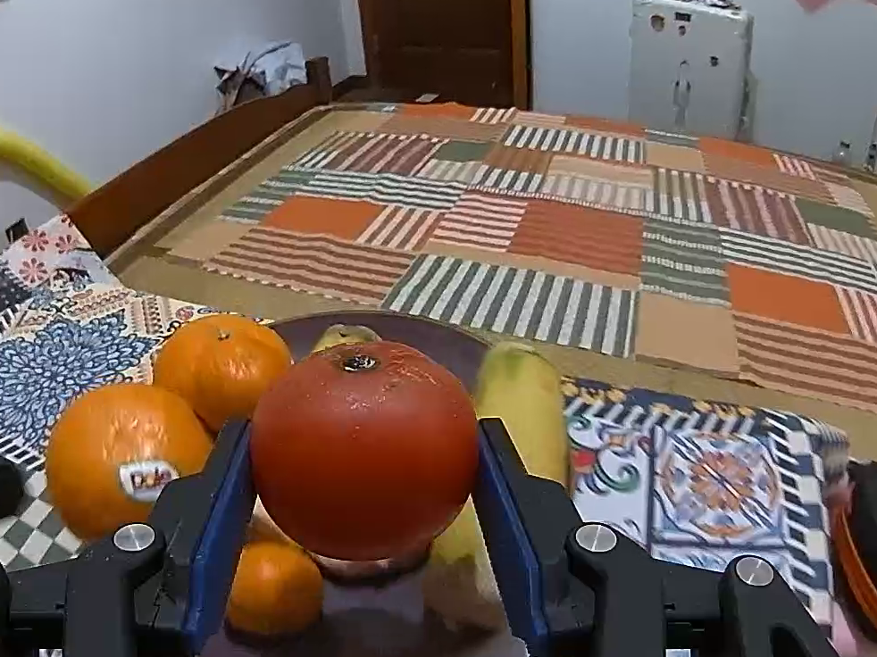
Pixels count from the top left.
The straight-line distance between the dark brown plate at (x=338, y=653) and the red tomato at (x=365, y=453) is 99 millimeters.
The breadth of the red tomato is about 45 millimeters.
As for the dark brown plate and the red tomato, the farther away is the dark brown plate.
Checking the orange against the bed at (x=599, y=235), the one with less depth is the orange.
